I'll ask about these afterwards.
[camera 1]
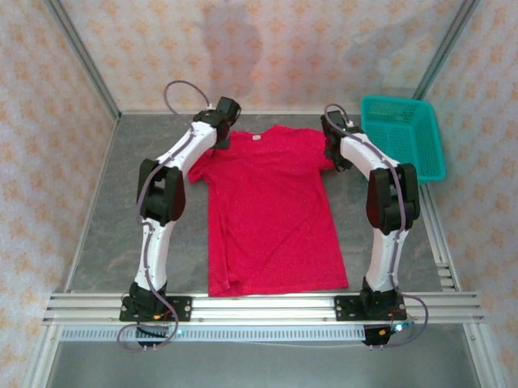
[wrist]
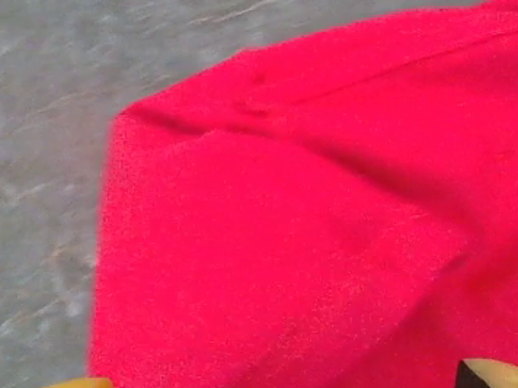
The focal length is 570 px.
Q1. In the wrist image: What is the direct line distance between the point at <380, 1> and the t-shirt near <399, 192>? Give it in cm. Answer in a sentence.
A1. A string stretched from the point at <380, 1> to the t-shirt near <399, 192> would measure 6.7 cm.

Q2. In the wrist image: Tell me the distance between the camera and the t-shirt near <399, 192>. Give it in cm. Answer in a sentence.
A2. Measured from the camera, the t-shirt near <399, 192> is 17.7 cm away.

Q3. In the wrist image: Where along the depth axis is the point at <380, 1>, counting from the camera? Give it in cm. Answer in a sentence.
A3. The distance between the lens and the point at <380, 1> is 19.3 cm.

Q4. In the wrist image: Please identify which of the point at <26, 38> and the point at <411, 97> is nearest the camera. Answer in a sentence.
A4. Between the point at <26, 38> and the point at <411, 97>, the one that comes first in depth is the point at <411, 97>.

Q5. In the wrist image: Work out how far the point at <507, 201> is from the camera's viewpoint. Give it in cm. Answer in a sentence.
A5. The estimated depth of the point at <507, 201> from the camera is 16.9 cm.

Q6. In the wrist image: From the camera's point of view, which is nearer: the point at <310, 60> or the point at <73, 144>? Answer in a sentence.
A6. Between the point at <73, 144> and the point at <310, 60>, the nearer to the camera turns out to be the point at <310, 60>.

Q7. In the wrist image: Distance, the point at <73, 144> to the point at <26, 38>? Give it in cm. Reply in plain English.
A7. Straight-line distance, the point at <73, 144> to the point at <26, 38>: 5.3 cm.

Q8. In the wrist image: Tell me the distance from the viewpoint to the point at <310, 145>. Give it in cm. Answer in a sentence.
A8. The distance between the lens and the point at <310, 145> is 18.1 cm.

